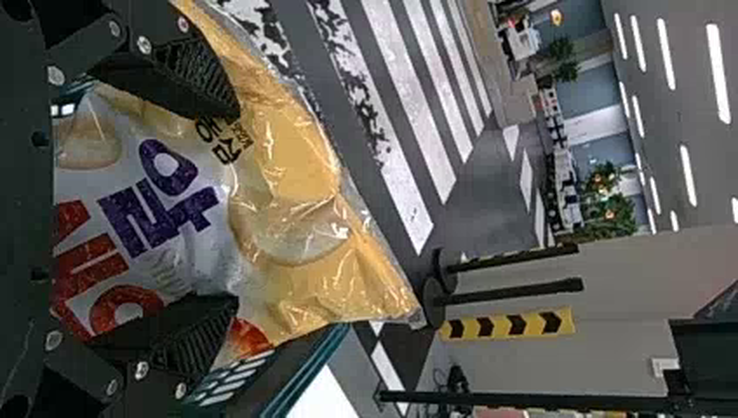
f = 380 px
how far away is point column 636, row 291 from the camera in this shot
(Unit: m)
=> The range from the camera to point column 636, row 291 is 2.05 meters.
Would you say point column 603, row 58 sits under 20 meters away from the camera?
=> Yes
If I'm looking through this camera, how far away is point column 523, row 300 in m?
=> Looking through the camera, point column 523, row 300 is about 2.31 meters away.
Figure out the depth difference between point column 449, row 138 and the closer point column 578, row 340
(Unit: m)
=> The range offset of point column 449, row 138 beyond point column 578, row 340 is 1.47 meters.
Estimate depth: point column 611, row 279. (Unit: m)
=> Measured from the camera, point column 611, row 279 is 2.22 meters away.
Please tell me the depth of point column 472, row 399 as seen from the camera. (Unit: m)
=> From the look of it, point column 472, row 399 is 1.53 meters from the camera.
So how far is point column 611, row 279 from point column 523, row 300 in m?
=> Point column 523, row 300 lies at a distance from point column 611, row 279 of about 0.52 meters.
